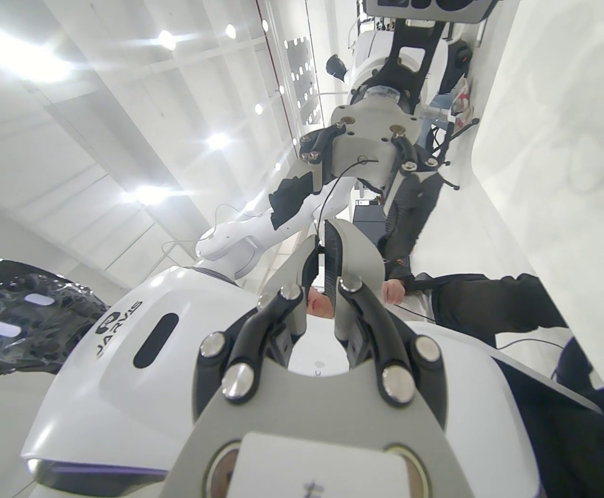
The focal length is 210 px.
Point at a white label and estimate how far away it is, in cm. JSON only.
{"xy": [273, 466], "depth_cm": 4.6}
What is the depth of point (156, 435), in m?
0.24
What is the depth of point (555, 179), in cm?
22.6
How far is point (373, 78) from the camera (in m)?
0.19
